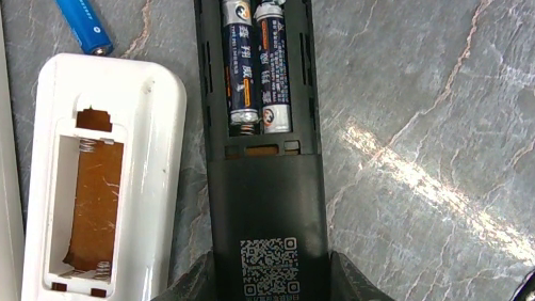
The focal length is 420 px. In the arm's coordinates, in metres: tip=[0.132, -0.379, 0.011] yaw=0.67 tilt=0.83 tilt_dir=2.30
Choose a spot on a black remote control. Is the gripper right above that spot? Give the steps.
Black remote control: pixel (269, 201)
Where the gripper would land: (274, 267)
Error right in the picture: about -0.001 m
Error up in the picture: about 0.024 m
Picture right, in the arm's axes = (cos(yaw), sin(yaw)) = (cos(0.67), sin(0.67)) = (0.784, 0.621)
Picture up, in the arm's axes = (-sin(yaw), cos(yaw)) = (-0.621, 0.784)
Move = error right * picture right + error up * picture up = -0.001 * (0.784, 0.621) + 0.024 * (-0.621, 0.784) = (-0.016, 0.018) m
Goal = tip + move = (0.132, -0.379) + (-0.016, 0.018) = (0.116, -0.361) m
Length of the move = sqrt((-0.016)^2 + 0.018^2) = 0.024 m
Lined up (within 0.02 m)? 0.024 >= 0.02, so no
